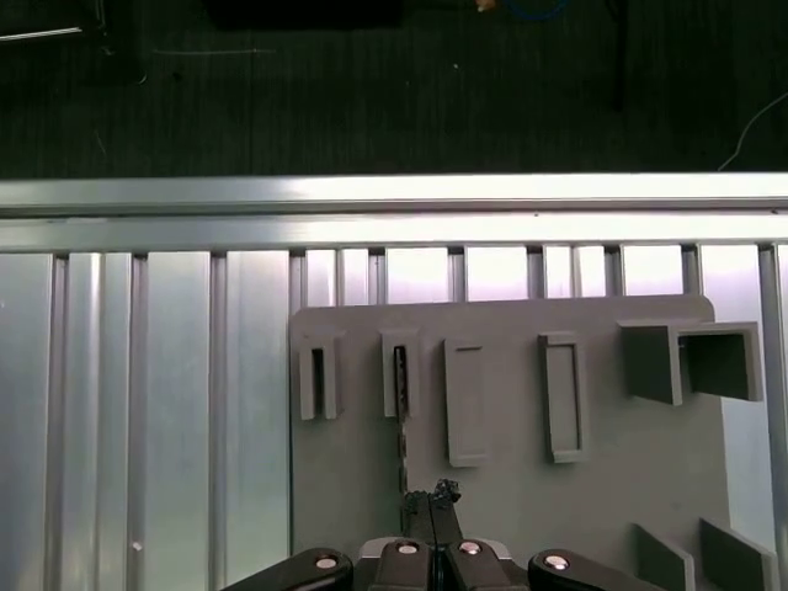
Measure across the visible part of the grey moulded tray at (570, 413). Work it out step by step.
True size ≈ 20.8 cm
Edges: (292, 449), (723, 443)
Size in pixels = √((723 - 292)² + (449 - 443)²) = 431 px
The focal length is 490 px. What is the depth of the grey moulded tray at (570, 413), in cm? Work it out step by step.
Depth = focal length × true size / size in pixels = 490 × 20.8 / 431 = 23.6 cm
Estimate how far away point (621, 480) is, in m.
0.231
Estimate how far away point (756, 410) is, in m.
0.241
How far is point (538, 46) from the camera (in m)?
1.130
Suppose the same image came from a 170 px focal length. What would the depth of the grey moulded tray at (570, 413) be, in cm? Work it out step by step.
Depth = focal length × true size / size in pixels = 170 × 20.8 / 431 = 8.2 cm
